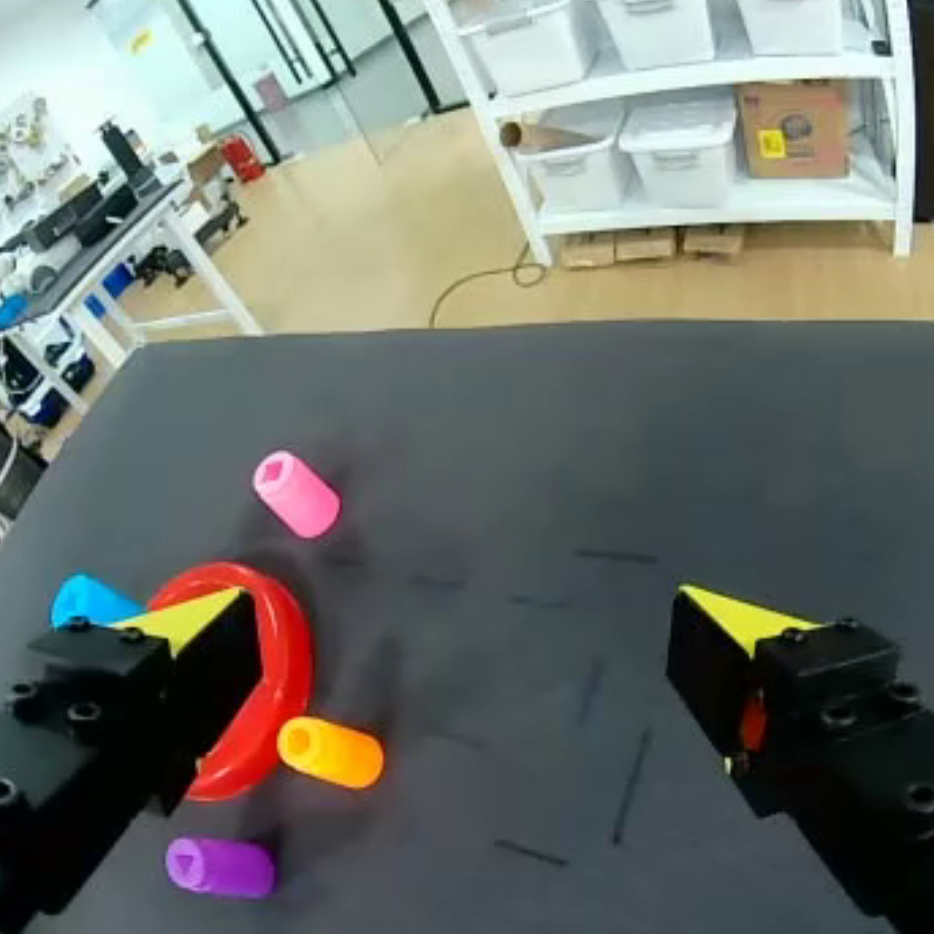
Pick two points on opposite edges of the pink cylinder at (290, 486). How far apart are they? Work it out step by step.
Real size ~ 6.4 cm
Opposite edges: (264, 460), (329, 526)
Size in pixels = sqrt((329 - 264)**2 + (526 - 460)**2) = 93 px
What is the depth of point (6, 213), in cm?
291.1
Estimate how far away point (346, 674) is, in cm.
30.3
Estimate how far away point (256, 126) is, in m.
3.889
